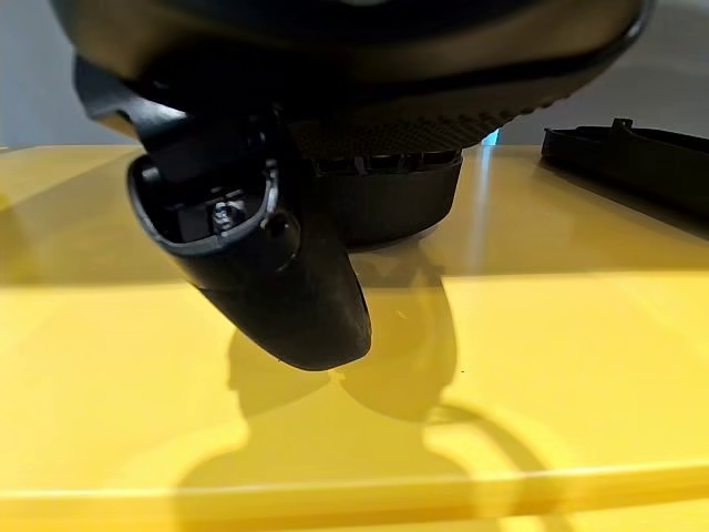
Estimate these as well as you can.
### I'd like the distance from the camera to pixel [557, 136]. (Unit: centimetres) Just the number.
34.3

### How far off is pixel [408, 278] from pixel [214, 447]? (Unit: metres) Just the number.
0.108

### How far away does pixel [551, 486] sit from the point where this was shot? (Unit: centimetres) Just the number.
8.6

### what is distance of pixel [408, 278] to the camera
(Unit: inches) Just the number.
6.5

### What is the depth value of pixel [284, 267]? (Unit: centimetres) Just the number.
6.1

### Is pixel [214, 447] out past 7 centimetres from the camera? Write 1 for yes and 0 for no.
1

